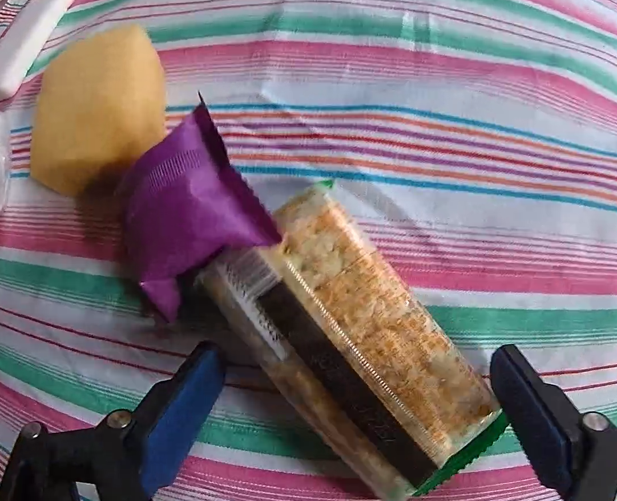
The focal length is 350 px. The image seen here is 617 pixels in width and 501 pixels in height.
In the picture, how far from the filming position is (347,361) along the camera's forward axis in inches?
3.80

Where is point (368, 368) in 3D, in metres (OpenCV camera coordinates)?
(0.016, 0.034, 0.095)

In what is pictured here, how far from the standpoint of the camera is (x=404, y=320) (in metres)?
0.099

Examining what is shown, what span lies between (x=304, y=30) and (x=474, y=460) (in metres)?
0.200

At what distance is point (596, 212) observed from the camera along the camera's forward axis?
0.116 m

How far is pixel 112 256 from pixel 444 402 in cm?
13.4

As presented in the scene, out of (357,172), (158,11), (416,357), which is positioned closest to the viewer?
(416,357)

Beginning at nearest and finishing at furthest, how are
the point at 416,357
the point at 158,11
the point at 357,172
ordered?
1. the point at 416,357
2. the point at 357,172
3. the point at 158,11

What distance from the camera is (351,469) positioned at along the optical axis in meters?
0.106

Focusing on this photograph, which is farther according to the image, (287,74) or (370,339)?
(287,74)

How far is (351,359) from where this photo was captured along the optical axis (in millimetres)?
97

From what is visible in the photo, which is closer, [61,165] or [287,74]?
[61,165]

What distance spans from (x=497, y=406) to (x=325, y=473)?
0.063 metres

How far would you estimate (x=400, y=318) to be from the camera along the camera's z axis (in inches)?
3.90

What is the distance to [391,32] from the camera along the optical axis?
0.466ft

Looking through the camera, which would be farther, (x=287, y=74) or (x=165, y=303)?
(x=287, y=74)

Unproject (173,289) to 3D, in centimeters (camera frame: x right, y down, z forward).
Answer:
(-4.7, 1.3, 11.6)

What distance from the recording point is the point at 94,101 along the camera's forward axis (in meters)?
0.106

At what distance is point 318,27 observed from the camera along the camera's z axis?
0.478 feet

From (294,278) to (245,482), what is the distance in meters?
0.079

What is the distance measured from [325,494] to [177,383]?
0.220ft

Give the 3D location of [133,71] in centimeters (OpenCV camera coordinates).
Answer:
(-7.1, -6.9, 11.3)

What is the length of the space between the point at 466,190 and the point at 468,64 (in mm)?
67
